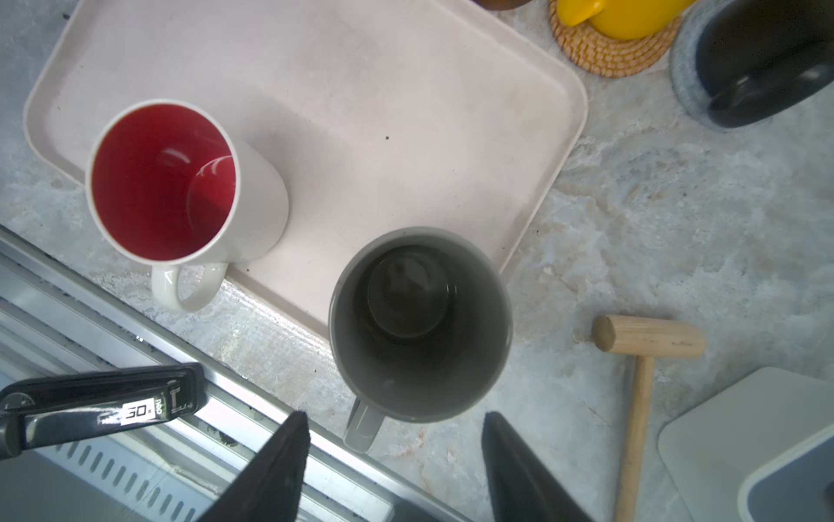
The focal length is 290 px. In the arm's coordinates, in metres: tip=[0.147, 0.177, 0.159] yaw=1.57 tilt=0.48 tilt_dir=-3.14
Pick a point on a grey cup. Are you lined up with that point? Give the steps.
Grey cup: pixel (419, 325)
Spot straight below the gripper: (391, 329)
Offset right in the picture ≈ 0.023 m
Offset up in the picture ≈ 0.003 m
Picture right, in the arm's axes = (cos(yaw), sin(yaw)) = (cos(1.57), sin(1.57)) = (0.001, 1.000)
Picture up, in the arm's axes = (-sin(yaw), cos(yaw)) = (-1.000, 0.001)
Move = offset right * picture right + offset up * picture up = 0.023 * (0.001, 1.000) + 0.003 * (-1.000, 0.001) = (-0.003, 0.023) m
Goal = tip + move = (0.147, 0.177) + (-0.003, 0.023) = (0.144, 0.200) m
Distance to move = sqrt((-0.003)^2 + 0.023^2) = 0.023 m
Lined up (within 0.02 m)? 0.023 >= 0.02, so no
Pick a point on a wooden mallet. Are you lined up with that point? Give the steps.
Wooden mallet: pixel (645, 344)
Spot straight below the gripper: (391, 329)
Offset right in the picture ≈ 0.190 m
Offset up in the picture ≈ -0.006 m
Picture right, in the arm's axes = (cos(yaw), sin(yaw)) = (cos(1.57), sin(1.57)) = (0.001, 1.000)
Picture up, in the arm's axes = (-sin(yaw), cos(yaw)) = (-1.000, 0.001)
Move = offset right * picture right + offset up * picture up = 0.190 * (0.001, 1.000) + (-0.006) * (-1.000, 0.001) = (0.006, 0.190) m
Goal = tip + move = (0.147, 0.177) + (0.006, 0.190) = (0.153, 0.367) m
Distance to move = sqrt(0.006^2 + 0.190^2) = 0.190 m
Lined up (within 0.02 m)? 0.190 >= 0.02, so no
